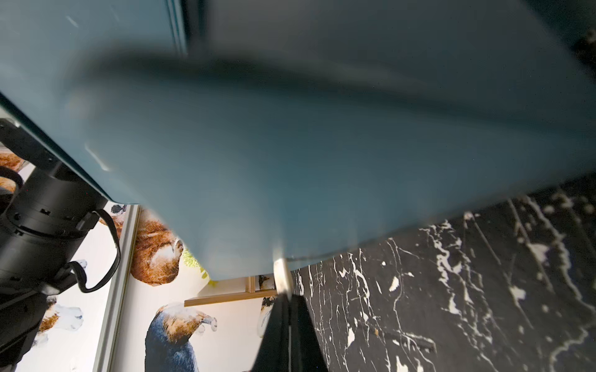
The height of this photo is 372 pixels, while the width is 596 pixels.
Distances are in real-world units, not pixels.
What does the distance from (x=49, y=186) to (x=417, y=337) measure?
12.35 inches

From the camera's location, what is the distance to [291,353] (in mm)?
63

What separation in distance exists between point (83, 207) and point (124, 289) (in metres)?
0.494

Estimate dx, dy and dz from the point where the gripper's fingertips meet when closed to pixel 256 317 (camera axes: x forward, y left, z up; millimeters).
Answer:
(529, 99, -310)

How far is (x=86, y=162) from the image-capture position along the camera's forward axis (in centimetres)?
12.6

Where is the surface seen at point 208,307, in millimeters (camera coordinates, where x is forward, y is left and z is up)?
(596, 230, -316)

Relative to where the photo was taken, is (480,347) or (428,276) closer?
(480,347)

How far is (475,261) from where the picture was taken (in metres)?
0.118

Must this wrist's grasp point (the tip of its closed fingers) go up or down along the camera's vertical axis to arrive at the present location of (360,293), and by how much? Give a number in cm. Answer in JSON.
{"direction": "down", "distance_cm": 5.1}

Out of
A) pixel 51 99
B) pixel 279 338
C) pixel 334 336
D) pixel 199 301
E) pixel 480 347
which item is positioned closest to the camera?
pixel 279 338

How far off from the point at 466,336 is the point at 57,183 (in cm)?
31.7

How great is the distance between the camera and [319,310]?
0.308 metres

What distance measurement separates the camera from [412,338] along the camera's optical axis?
0.156 m

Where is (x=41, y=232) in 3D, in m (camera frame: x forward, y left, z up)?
(0.183, 0.218, -0.036)

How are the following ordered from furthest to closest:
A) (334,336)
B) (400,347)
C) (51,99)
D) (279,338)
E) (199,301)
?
(199,301), (334,336), (400,347), (51,99), (279,338)

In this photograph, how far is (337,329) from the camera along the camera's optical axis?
257mm

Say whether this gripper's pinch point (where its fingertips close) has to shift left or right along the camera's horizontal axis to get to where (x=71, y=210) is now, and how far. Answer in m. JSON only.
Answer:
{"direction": "left", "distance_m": 0.199}

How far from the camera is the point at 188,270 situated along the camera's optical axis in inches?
24.10

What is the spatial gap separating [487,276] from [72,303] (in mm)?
797

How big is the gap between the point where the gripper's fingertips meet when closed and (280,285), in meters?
0.010

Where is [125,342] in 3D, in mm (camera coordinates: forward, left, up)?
(520, 408, -359)

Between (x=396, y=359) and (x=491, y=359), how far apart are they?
78mm

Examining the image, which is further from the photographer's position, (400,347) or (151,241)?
(151,241)

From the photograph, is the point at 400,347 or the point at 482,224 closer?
the point at 482,224

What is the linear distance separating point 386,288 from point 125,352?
662 millimetres

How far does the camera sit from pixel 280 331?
71mm

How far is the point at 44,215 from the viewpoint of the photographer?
181mm
